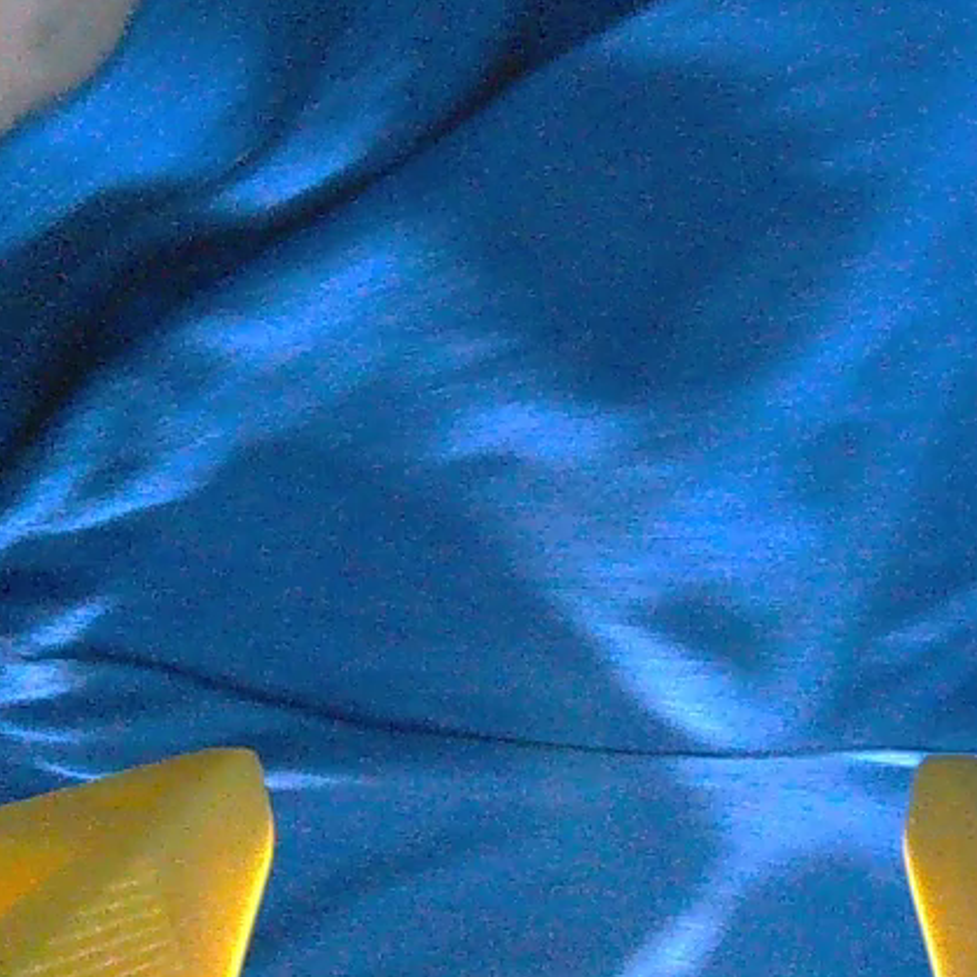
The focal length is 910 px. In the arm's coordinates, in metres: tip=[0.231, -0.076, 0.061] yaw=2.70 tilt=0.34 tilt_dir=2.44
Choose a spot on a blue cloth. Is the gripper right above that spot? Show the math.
Blue cloth: at (597, 384)
Spot straight below the gripper: (464, 502)
Gap right in the image ≈ 0.021 m
Gap up in the image ≈ 0.017 m
Image right, in the arm's axes = (cos(yaw), sin(yaw)) = (cos(2.70), sin(2.70)) = (-0.904, 0.427)
Image up, in the arm's axes = (-sin(yaw), cos(yaw)) = (-0.427, -0.904)
Move = gap right × image right + gap up × image up = 0.021 × (-0.904, 0.427) + 0.017 × (-0.427, -0.904) = (-0.026, -0.006) m
Target = tip + move = (0.231, -0.076) + (-0.026, -0.006) = (0.205, -0.082) m
Distance to move = √((-0.026)² + (-0.006)²) = 0.027 m
Lined up (within 0.02 m)? 0.027 ≥ 0.02, so no
